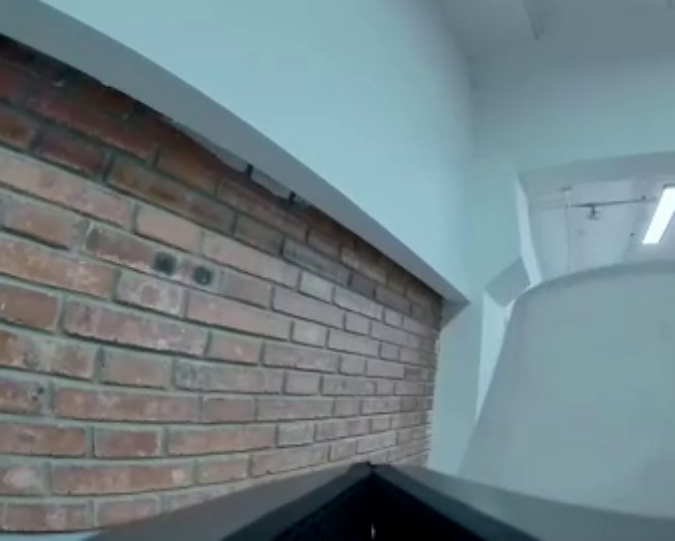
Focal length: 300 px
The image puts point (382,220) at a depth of 78 cm.
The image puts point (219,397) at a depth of 53 cm.
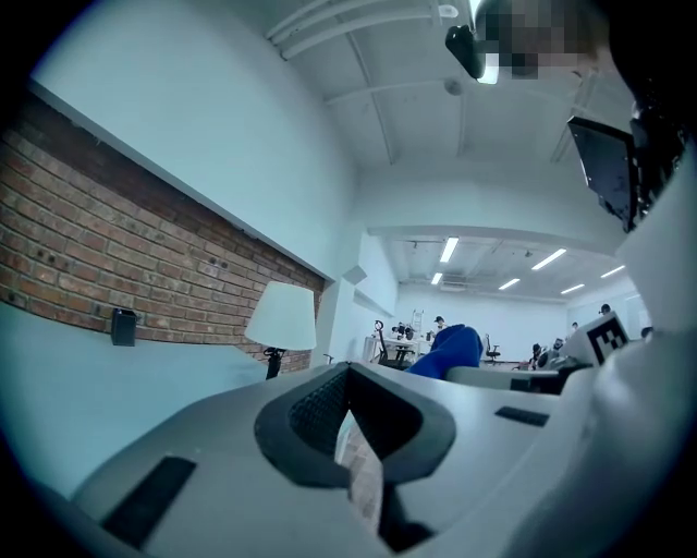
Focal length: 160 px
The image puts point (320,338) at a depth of 167 cm.
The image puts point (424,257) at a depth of 465 cm.
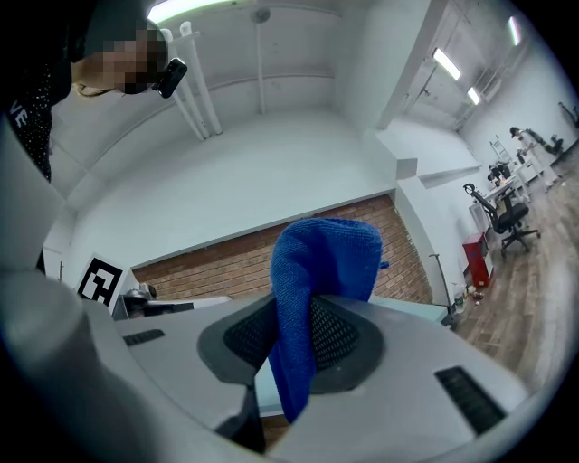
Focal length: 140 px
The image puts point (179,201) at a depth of 109 cm.
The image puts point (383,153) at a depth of 121 cm.
